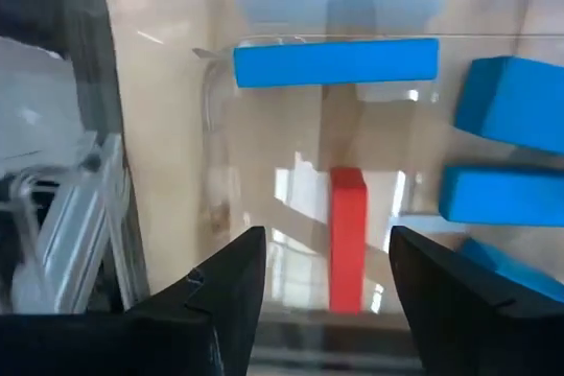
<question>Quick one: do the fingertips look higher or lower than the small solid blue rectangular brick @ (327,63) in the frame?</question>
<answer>lower</answer>
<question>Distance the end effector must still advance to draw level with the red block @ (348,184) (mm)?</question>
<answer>about 36 millimetres</answer>
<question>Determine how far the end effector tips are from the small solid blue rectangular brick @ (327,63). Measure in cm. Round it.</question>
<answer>about 7 centimetres</answer>
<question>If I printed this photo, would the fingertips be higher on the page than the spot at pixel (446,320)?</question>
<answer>yes</answer>
